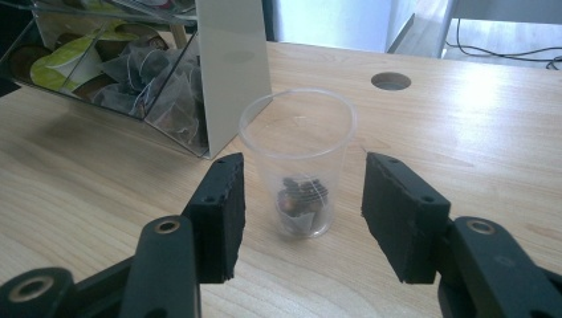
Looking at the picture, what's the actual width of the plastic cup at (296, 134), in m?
0.055m.
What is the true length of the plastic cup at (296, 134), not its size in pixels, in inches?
3.5in.
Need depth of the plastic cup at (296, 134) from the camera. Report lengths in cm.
21.8cm.
